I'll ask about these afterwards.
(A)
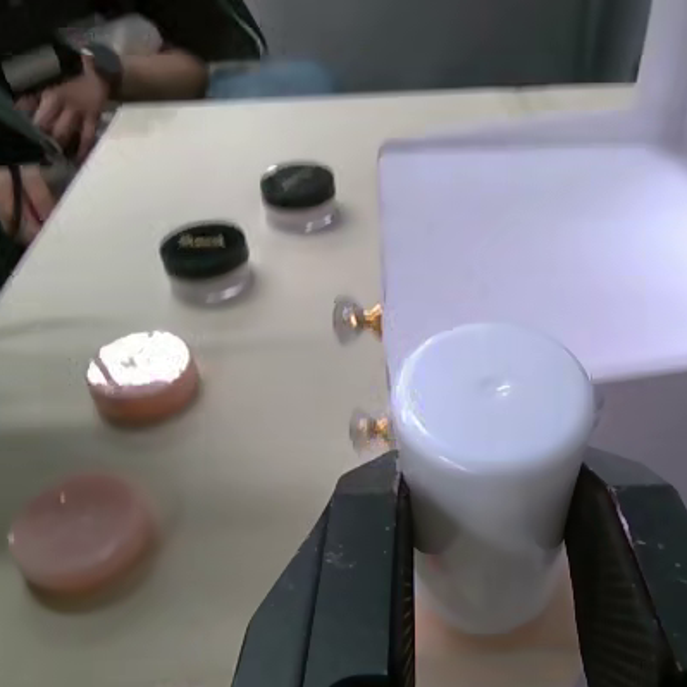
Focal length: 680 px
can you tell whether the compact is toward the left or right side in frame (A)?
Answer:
left
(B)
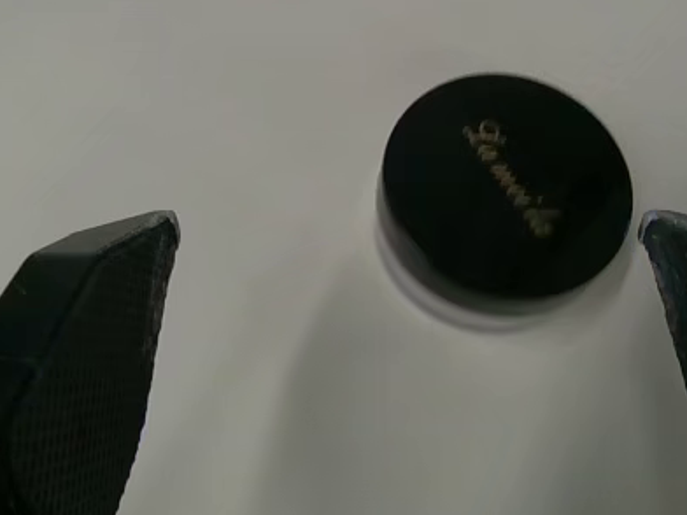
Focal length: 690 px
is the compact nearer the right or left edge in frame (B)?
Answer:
right
